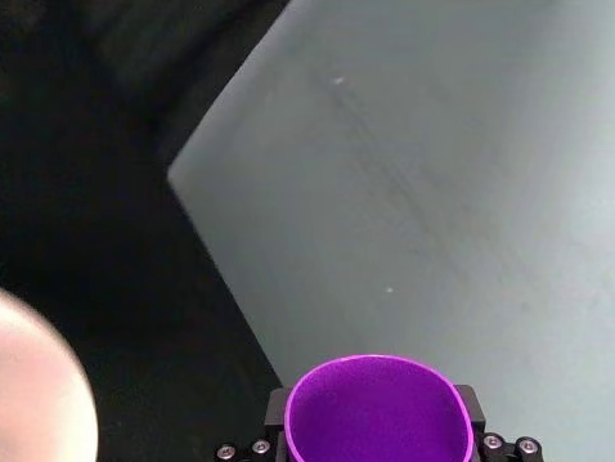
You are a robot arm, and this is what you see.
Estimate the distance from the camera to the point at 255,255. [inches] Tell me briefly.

The camera is 34.5 inches from the point at 255,255.

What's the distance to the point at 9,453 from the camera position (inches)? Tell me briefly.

Maybe 9.5 inches.

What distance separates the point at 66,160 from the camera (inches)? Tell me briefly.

Depth: 18.8 inches.

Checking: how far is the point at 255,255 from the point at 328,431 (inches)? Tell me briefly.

Best guess: 28.4 inches.

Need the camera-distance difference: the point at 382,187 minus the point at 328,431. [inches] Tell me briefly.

Close to 23.4 inches.

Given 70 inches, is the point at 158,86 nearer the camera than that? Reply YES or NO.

YES

